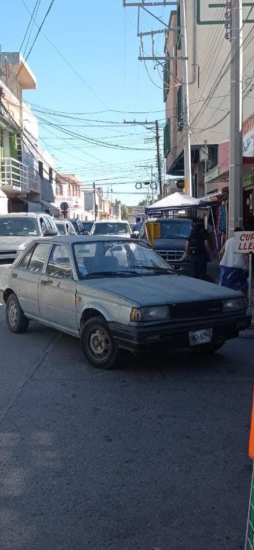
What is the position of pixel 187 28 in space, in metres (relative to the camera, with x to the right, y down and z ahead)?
(3.19, -13.01, 30.85)

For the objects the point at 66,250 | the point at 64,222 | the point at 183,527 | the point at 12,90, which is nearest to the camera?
the point at 183,527

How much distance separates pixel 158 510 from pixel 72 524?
1.71 feet

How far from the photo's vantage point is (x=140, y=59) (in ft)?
81.0

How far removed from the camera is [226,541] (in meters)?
3.21

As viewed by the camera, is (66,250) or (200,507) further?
(66,250)

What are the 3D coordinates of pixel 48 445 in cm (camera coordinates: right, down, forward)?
(-61, 133, 456)

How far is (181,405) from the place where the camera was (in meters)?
5.53

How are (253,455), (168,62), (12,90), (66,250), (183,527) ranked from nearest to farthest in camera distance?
1. (253,455)
2. (183,527)
3. (66,250)
4. (12,90)
5. (168,62)

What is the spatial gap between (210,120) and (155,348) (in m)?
26.6

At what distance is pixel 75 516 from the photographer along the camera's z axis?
11.4ft

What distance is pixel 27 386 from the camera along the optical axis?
617cm

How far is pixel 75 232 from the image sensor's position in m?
19.1

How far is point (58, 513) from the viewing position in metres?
3.50

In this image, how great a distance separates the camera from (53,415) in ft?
17.2

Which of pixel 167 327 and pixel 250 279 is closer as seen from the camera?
pixel 167 327

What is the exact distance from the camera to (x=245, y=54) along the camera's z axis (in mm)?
29856

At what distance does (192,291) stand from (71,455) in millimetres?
3007

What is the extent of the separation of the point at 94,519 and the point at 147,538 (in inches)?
14.5

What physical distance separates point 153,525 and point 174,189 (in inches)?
1807

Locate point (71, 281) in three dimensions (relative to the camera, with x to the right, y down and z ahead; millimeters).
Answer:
(-706, 89, 7461)

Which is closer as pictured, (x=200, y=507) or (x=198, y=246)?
(x=200, y=507)

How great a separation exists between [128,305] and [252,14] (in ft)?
89.7
